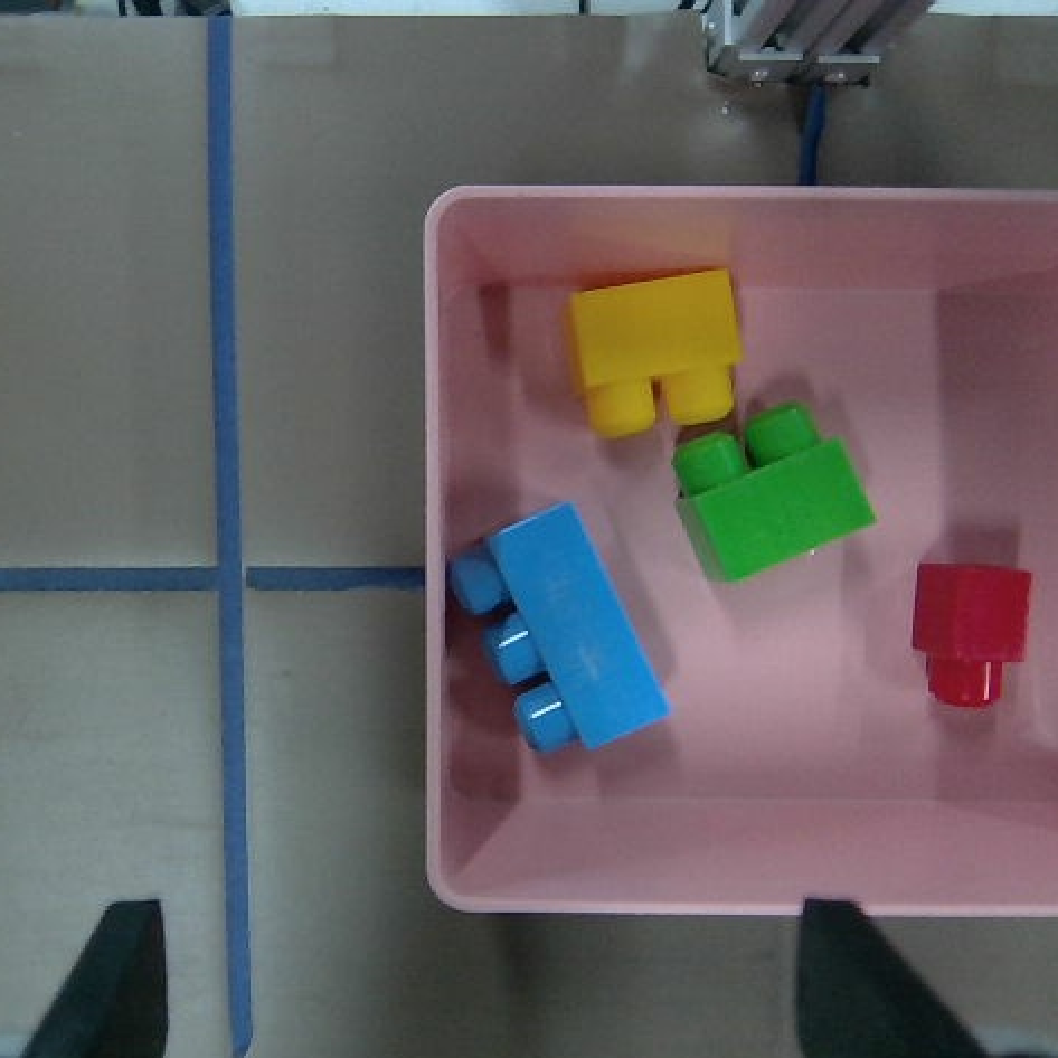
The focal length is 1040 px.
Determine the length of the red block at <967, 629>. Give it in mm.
Looks like 58 mm.
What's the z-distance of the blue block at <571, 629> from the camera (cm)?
The camera is 41.0 cm from the blue block at <571, 629>.
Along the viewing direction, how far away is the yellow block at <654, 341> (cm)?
40.5 cm or so.
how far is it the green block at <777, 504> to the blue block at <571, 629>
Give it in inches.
That's roughly 3.7 in.
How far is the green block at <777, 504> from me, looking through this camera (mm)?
Roughly 407 mm from the viewpoint.
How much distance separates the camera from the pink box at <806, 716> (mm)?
Close to 445 mm.
